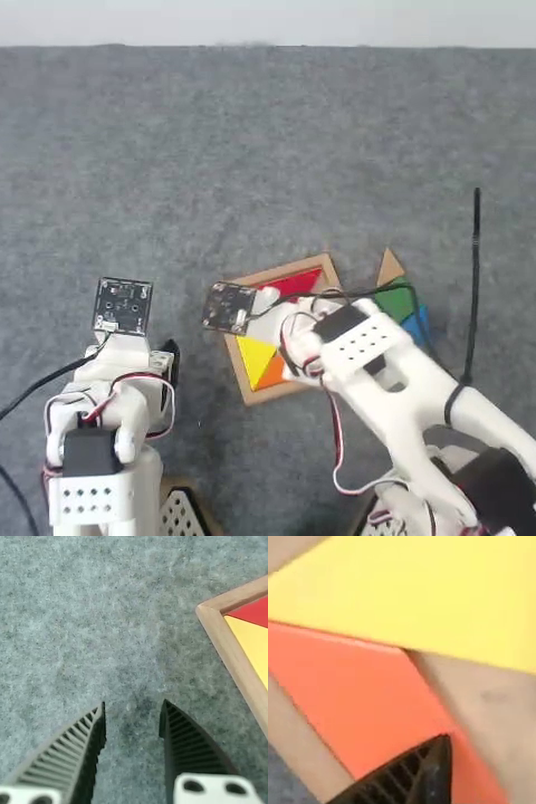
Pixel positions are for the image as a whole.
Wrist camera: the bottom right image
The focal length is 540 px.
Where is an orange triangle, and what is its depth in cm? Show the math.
Position in the image: (363, 696)
Endpoints: (325, 743), (417, 671)
Size in the image = sqrt((417 - 325)^2 + (743 - 671)^2) = 117 px
Physical size ≈ 2.5 cm
Distance = focal length * physical size / size in the image = 540 * 2.5 / 117 = 11.5 cm
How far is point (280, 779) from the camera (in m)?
0.127
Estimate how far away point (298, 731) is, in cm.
11.6
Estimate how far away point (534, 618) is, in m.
0.117
